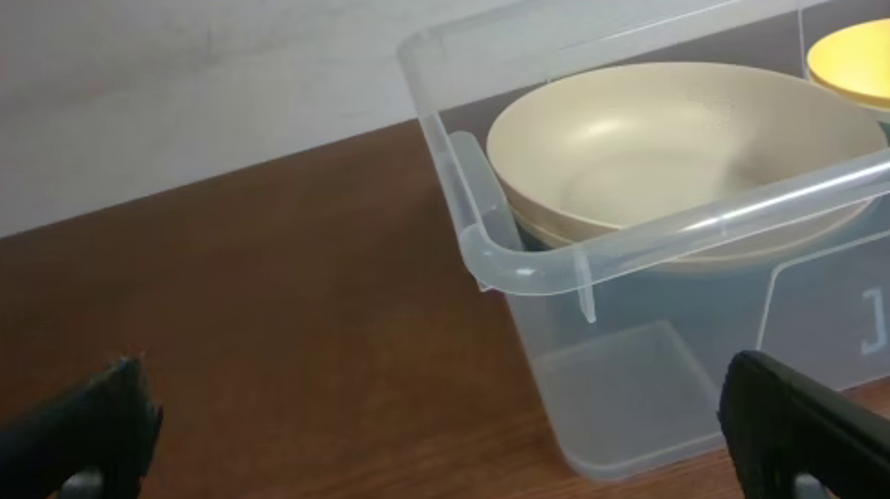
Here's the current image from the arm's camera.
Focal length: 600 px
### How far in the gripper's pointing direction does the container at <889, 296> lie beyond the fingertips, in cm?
11.0

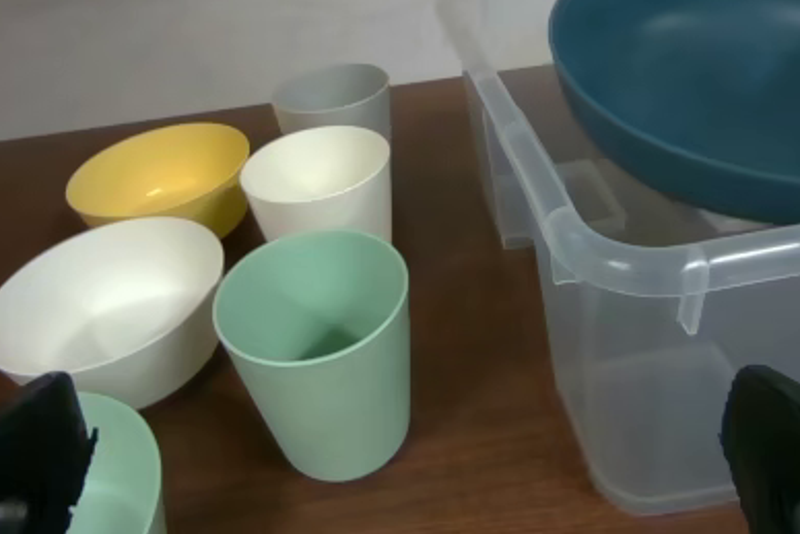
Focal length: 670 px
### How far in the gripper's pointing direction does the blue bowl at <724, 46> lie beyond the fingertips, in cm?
26.3

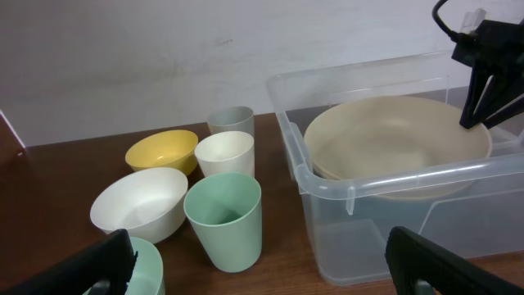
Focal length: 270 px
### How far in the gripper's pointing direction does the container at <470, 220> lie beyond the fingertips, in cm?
9.0

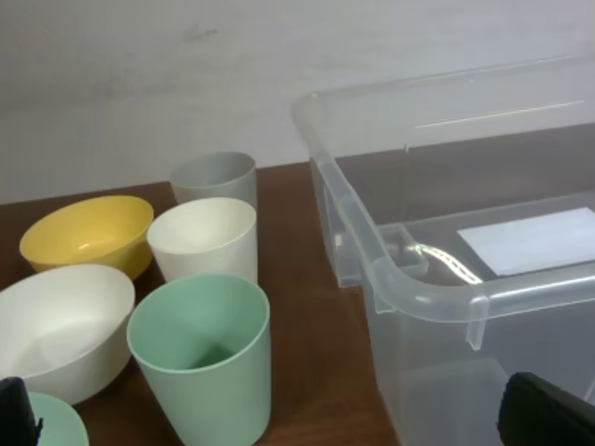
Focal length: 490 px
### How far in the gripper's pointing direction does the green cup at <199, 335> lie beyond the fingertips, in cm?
16.7

